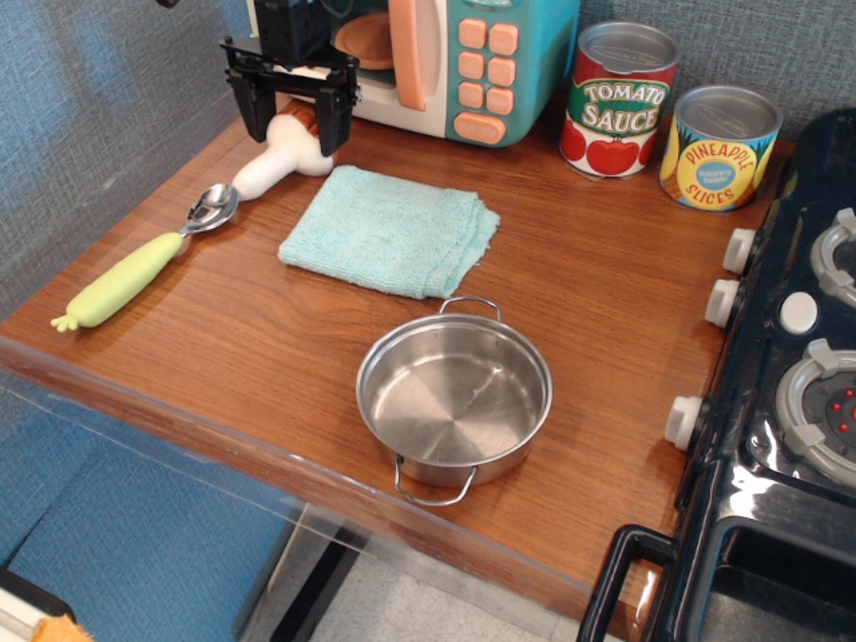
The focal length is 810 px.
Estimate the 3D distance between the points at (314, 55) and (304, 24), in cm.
2.0
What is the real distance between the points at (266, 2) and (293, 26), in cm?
2.2
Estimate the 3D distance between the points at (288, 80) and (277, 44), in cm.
2.8
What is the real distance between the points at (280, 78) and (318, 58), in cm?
3.7
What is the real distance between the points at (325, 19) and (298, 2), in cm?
3.7
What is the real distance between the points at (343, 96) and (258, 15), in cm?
7.3
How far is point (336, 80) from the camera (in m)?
0.533
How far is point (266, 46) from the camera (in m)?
0.532
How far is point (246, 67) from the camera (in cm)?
55.6
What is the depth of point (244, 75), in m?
0.554
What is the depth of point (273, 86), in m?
0.557
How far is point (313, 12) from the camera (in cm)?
53.3
